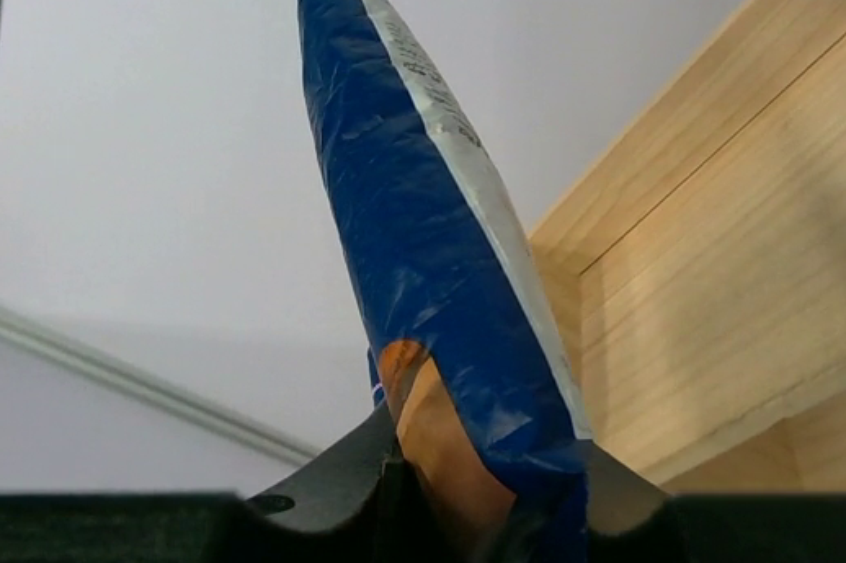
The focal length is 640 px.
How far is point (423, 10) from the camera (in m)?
0.51
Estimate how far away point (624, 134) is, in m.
0.40
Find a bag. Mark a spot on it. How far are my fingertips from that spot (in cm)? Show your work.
Where the fingertips would meet: pixel (465, 385), depth ~ 14.9 cm
Bag: pixel (469, 361), depth ~ 9.3 cm
Ahead = object depth - fingertip depth = 9.3 - 14.9 = -5.6 cm
Right of the fingertips ~ 0.1 cm
Down from the fingertips ~ -1.1 cm
Total distance = sqrt(ahead**2 + right**2 + down**2) = sqrt((-5.6)**2 + 0.1**2 + (-1.1)**2) = 5.7 cm
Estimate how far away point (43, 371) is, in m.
0.85
